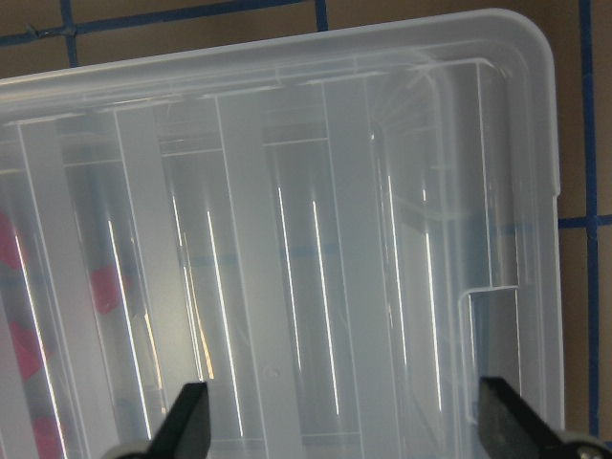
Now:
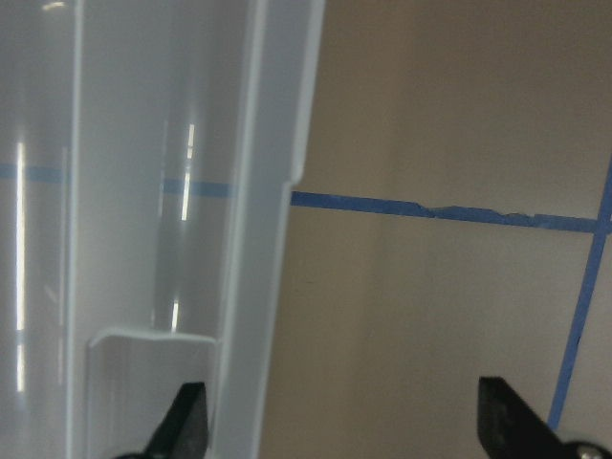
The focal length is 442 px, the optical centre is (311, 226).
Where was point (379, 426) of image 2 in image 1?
out of view
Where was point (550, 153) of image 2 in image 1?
out of view
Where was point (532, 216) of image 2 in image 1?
out of view
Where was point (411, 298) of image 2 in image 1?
out of view
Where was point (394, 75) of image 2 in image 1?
out of view
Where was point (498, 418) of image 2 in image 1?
on the gripper
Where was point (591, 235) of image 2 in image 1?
out of view
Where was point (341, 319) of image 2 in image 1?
out of view
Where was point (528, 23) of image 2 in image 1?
out of view
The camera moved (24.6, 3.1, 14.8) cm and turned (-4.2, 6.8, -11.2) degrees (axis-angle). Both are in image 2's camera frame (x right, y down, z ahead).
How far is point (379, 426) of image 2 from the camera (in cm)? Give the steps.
Same point in image 1: out of view, so can't triangulate
Depth by eye ≈ 34.8 cm
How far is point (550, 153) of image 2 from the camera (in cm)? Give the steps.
Same point in image 1: out of view, so can't triangulate
Depth by eye ≈ 30.4 cm
